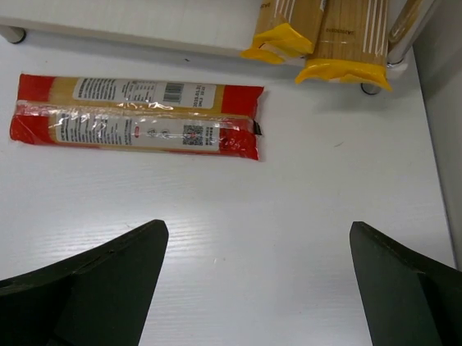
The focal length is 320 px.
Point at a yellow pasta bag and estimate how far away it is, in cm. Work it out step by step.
Pixel: (290, 15)
Edge pixels: (259, 18), (318, 32)
Span in the image = sqrt((318 - 259)^2 + (32 - 18)^2) = 61 px
True span ≈ 5.6 cm
Distance from the camera = focal length * true span / span in the image = 320 * 5.6 / 61 = 29.4 cm
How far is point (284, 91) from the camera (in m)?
0.40
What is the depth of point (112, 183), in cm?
37.8
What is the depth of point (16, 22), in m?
0.35
